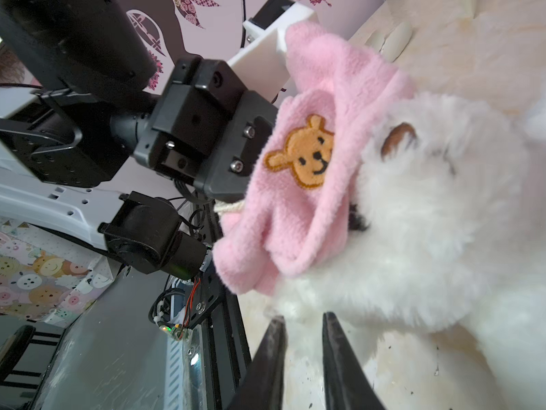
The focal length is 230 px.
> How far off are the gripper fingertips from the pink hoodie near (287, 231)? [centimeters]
3.7 centimeters
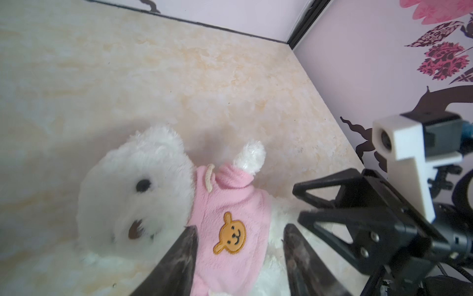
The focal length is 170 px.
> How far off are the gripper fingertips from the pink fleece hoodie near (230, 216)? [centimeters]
9.7 centimeters
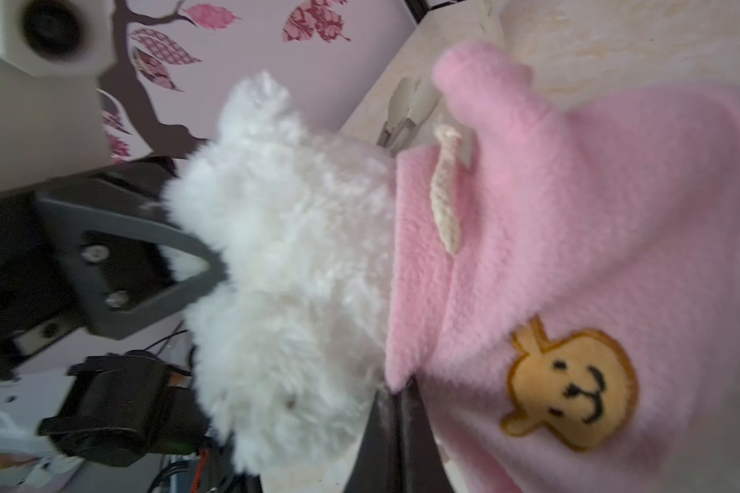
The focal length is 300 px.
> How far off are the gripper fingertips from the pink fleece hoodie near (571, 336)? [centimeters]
5.4 centimeters
